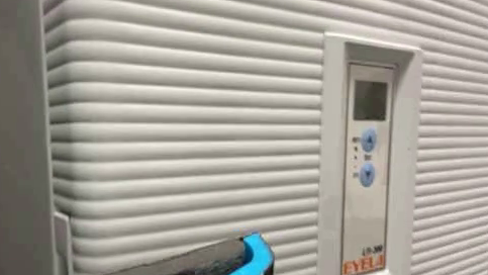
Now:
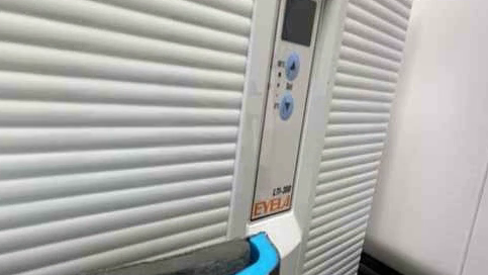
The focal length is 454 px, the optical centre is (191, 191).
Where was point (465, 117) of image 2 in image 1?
out of view
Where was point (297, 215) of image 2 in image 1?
[393, 274]
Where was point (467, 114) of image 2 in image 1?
out of view
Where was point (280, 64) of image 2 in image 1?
[355, 140]
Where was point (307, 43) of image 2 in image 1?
[383, 118]
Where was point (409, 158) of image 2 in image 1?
out of view
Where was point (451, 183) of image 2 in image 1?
out of view
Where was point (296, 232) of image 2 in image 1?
out of view
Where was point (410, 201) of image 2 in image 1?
out of view
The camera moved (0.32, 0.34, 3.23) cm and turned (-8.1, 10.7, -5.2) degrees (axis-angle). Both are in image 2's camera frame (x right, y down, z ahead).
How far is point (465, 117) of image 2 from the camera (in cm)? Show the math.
Match in image 1: out of view, so can't triangulate
Depth by eye ≈ 31.9 cm
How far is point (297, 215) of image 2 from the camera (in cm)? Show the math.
Match in image 1: (393, 274)
Lens distortion: small
With the camera's turn undone = (393, 274) rotated by (8.1, -10.7, 5.2) degrees = (291, 219)
Shift in x = 291 − 297 = -6 px, too small to triangulate
Depth by eye ≈ 25.0 cm
